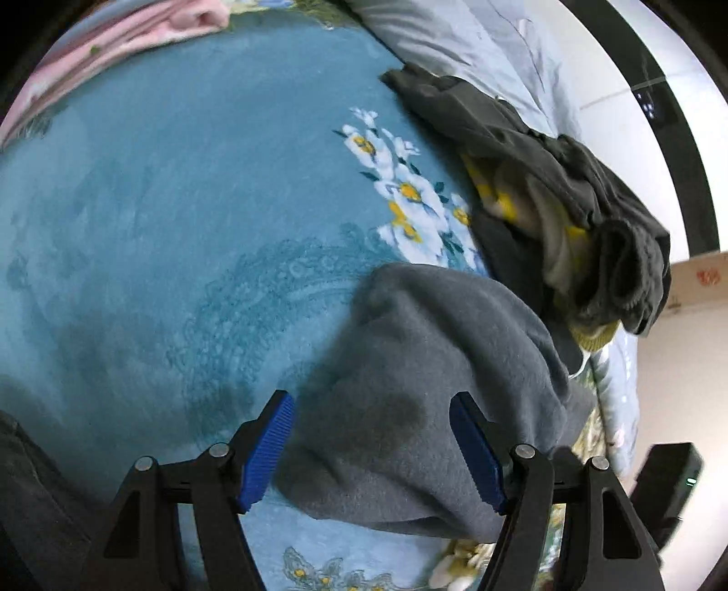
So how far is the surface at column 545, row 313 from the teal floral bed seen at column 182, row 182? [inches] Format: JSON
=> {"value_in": 15.1}
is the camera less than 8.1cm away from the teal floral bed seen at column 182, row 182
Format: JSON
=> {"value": false}
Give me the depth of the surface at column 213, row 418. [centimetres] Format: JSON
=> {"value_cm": 14.1}
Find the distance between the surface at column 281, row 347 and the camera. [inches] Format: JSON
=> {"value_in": 6.7}
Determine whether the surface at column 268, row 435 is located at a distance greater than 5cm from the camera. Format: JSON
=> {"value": true}
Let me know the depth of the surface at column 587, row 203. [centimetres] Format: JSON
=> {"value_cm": 21.9}
